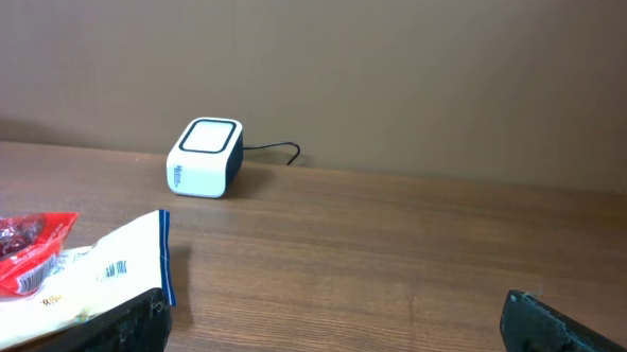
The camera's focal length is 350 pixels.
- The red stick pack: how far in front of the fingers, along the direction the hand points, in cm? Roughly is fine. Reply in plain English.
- Still 19 cm.
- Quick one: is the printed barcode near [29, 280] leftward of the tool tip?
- Yes.
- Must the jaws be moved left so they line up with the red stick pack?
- Yes.
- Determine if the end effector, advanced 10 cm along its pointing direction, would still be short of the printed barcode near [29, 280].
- Yes.
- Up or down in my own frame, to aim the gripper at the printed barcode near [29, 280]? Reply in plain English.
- The gripper should go down.
